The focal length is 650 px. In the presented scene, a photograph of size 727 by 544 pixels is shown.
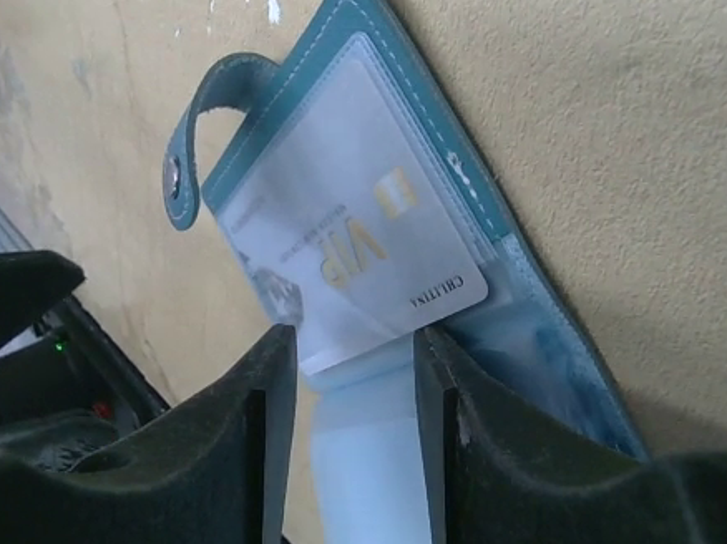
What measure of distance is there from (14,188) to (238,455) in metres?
0.459

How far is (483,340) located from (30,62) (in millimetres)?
290

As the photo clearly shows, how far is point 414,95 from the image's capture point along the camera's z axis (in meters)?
0.121

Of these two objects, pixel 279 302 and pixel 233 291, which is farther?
pixel 233 291

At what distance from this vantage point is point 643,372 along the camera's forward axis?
0.113 metres

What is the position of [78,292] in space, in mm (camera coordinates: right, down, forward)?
(-188, 14, 427)

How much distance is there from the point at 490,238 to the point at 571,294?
0.059ft

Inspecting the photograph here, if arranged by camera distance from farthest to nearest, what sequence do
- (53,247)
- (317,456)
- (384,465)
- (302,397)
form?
1. (53,247)
2. (302,397)
3. (317,456)
4. (384,465)

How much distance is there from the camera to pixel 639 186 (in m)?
0.101

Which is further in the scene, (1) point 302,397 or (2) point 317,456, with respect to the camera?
(1) point 302,397

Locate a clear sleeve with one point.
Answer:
(375, 526)

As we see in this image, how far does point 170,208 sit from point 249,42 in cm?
5.0

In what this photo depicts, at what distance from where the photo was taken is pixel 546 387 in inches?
4.94

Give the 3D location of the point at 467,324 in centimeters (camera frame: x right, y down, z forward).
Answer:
(2.1, 1.1, 13.5)

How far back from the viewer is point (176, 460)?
0.243ft

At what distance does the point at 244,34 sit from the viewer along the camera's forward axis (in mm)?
167

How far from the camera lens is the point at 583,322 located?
4.68 inches

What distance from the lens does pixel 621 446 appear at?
117 mm
